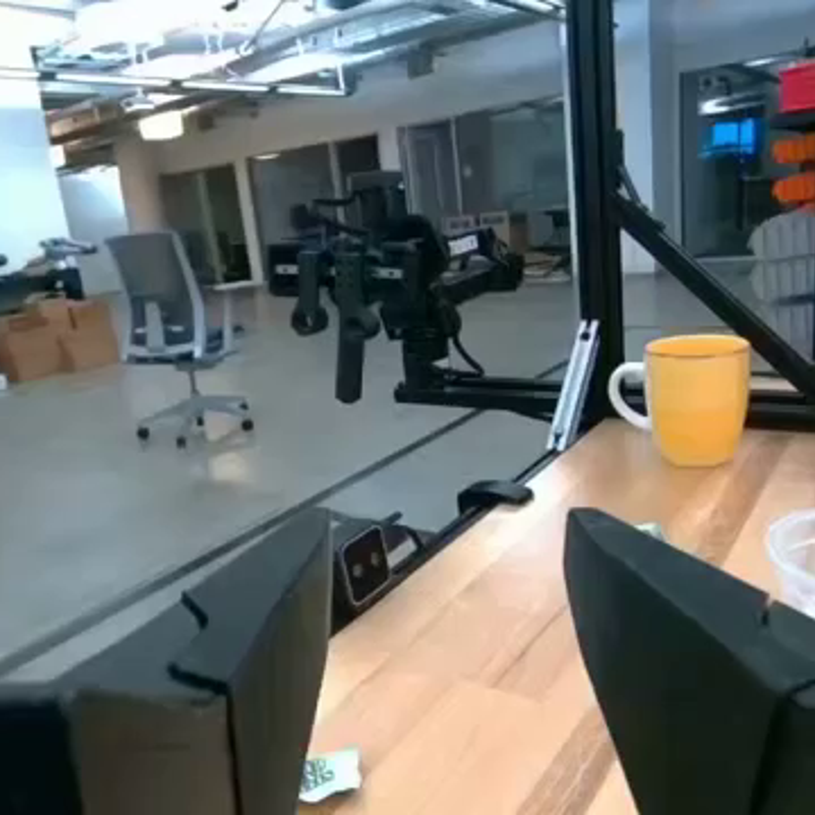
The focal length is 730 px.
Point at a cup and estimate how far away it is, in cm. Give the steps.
Location: (691, 370)
Edges: (679, 336), (679, 465)
Span in the image = 465 - 336 = 129 px
True span ~ 11.4 cm
Depth = focal length * true span / span in the image = 730 * 11.4 / 129 = 64.5 cm
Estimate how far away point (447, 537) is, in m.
0.562
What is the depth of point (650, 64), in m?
4.749
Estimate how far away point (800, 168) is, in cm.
245.8
